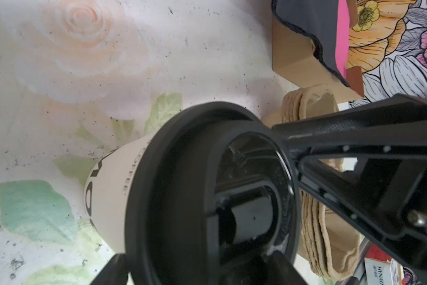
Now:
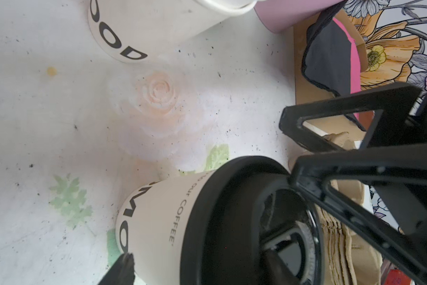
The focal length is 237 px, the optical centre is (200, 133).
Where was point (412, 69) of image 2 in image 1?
[407, 25]
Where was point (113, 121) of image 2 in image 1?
[8, 48]
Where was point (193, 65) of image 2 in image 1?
out of view
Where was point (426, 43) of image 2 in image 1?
out of view
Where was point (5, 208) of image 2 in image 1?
out of view
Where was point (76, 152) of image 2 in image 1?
out of view
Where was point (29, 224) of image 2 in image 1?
out of view
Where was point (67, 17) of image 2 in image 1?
out of view
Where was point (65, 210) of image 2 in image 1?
out of view
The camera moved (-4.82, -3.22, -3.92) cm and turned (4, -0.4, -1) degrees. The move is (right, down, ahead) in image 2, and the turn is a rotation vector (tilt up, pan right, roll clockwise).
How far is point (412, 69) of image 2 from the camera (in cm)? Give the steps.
In image 1: (407, 25)
Lens distortion: small, but non-square pixels can throw off triangulation
Depth by eye ≈ 57.8 cm
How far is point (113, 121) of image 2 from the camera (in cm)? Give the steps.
In image 1: (8, 48)
Lens distortion: small, but non-square pixels can throw off triangulation
Depth by eye ≈ 19.0 cm
